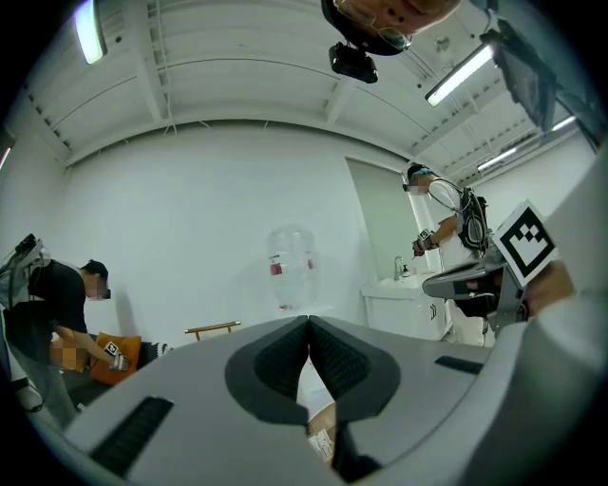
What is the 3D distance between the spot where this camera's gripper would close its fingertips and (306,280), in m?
0.651

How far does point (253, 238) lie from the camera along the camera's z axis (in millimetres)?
1079

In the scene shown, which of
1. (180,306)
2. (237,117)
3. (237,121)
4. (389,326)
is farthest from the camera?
(237,121)

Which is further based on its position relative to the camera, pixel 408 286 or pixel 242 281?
pixel 408 286

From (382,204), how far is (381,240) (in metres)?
0.523

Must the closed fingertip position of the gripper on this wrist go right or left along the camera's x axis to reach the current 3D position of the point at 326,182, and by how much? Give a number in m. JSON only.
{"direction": "right", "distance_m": 0.209}

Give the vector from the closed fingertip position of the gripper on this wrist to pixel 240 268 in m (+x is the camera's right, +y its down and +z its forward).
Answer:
(-0.488, 0.128, 0.892)

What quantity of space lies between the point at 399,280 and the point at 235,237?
1645mm

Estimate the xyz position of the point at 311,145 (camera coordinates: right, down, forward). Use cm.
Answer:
(6.5, -116.8, 150.8)

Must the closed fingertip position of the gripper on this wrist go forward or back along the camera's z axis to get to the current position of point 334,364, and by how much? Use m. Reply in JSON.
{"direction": "back", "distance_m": 0.037}

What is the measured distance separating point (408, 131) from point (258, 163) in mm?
2409

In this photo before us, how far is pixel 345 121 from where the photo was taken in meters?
1.562

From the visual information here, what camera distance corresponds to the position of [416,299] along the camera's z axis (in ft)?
2.709

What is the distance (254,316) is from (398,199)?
7.615 feet

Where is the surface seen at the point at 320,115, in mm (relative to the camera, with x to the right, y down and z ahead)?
(189, -1625, 1447)

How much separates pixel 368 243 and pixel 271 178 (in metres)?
1.145

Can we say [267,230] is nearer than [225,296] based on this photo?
No

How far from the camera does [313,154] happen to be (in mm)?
1478

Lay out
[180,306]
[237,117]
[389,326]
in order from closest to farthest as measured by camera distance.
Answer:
1. [180,306]
2. [389,326]
3. [237,117]

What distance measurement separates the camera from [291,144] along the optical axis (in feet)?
4.666

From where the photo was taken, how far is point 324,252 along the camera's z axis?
4.053ft

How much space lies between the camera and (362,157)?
1769 mm

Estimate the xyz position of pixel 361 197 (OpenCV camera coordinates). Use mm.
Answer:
(659, -543, 1588)

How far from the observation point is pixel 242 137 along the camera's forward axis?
1.267 meters

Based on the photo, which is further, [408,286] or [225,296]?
[408,286]

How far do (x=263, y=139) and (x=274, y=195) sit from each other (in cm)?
74.8

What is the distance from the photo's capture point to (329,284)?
46.29 inches
